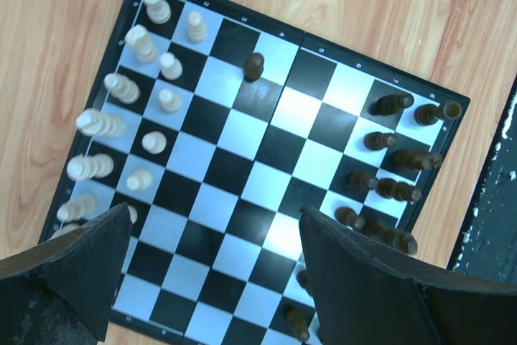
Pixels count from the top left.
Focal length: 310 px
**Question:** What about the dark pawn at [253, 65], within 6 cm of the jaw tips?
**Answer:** No.

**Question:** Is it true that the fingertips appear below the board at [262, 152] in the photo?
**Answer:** Yes.

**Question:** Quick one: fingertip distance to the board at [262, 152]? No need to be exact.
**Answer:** 11 cm.

